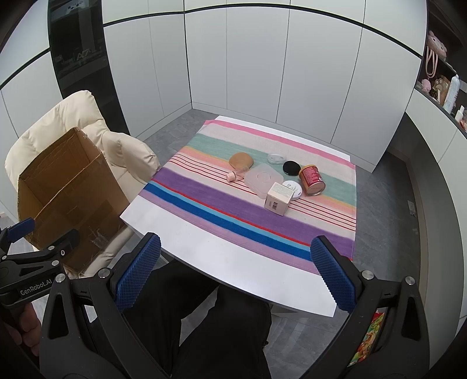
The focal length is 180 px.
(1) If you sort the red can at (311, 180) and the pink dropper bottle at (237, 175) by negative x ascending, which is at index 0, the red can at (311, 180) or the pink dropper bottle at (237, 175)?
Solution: the red can
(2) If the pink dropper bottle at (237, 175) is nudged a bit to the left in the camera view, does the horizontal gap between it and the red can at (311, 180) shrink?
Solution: no
